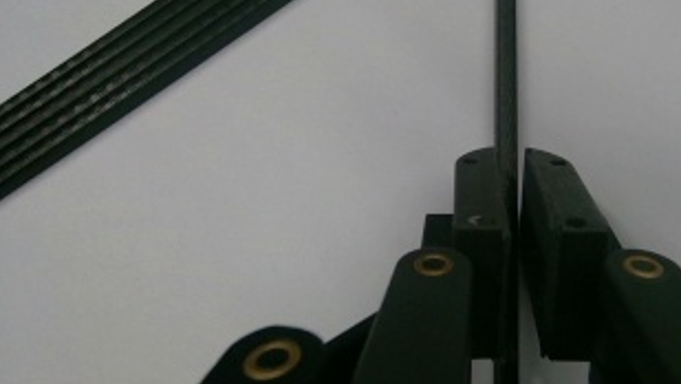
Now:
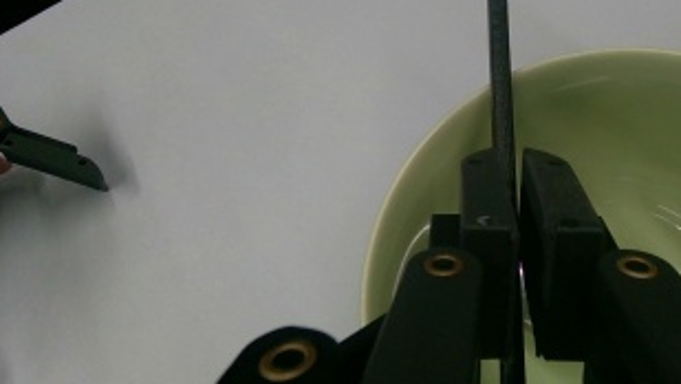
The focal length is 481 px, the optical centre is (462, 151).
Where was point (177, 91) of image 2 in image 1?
out of view
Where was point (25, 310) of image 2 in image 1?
out of view
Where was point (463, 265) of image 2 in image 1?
on the gripper
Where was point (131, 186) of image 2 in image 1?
out of view
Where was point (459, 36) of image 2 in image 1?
out of view
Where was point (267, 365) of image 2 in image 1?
on the gripper
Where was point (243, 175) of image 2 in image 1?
out of view
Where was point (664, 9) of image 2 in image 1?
out of view
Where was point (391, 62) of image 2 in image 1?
out of view
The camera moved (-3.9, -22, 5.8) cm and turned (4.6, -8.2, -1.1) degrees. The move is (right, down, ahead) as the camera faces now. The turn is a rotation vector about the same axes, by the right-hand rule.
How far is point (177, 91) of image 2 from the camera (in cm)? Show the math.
Match in image 1: out of view, so can't triangulate
Depth by eye ≈ 26.4 cm
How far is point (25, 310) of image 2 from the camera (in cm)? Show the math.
Match in image 1: out of view, so can't triangulate
Depth by eye ≈ 21.3 cm
